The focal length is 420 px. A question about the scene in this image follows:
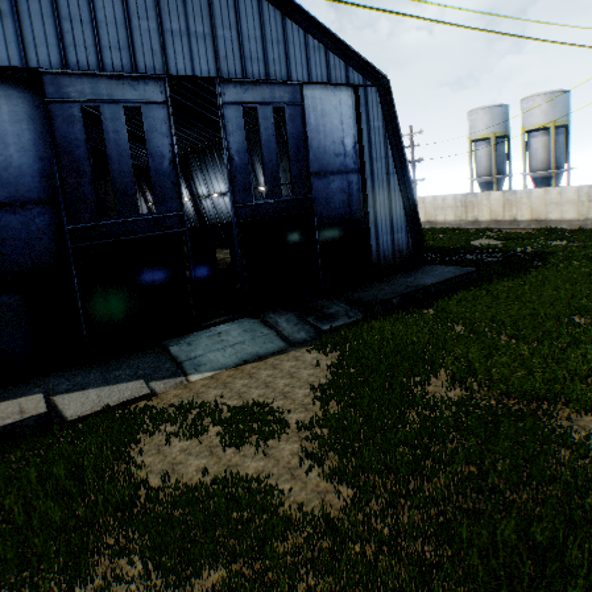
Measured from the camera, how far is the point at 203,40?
16410mm

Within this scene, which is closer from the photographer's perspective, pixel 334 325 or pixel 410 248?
pixel 334 325

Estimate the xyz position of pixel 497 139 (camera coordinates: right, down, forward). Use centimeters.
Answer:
(2207, -1754, 4747)

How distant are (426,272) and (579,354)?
11.7m

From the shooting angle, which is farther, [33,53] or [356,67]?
[356,67]

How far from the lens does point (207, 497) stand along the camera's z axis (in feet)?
29.3

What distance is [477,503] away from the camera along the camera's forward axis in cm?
837

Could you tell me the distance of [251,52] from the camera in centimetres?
1782

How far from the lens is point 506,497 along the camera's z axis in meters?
8.16

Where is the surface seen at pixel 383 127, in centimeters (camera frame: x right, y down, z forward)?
(483, -956, 2345)

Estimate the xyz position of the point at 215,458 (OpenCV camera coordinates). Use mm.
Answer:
(-1985, 3845, 10468)

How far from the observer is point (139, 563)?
752 cm

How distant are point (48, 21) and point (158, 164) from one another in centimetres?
603

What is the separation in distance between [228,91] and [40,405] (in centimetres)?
1394

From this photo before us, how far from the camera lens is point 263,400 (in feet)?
43.0

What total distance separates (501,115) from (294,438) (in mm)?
47885

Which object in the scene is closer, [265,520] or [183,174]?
[265,520]

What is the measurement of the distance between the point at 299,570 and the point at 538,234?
35.9m

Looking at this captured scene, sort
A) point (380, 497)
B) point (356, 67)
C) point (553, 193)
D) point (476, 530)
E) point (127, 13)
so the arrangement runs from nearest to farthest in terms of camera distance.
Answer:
point (476, 530) < point (380, 497) < point (127, 13) < point (356, 67) < point (553, 193)

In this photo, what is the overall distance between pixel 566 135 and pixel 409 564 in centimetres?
4983

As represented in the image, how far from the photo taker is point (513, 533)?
24.5 feet

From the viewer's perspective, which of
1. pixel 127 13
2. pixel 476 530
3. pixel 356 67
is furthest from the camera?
pixel 356 67

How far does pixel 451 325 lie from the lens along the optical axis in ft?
55.9
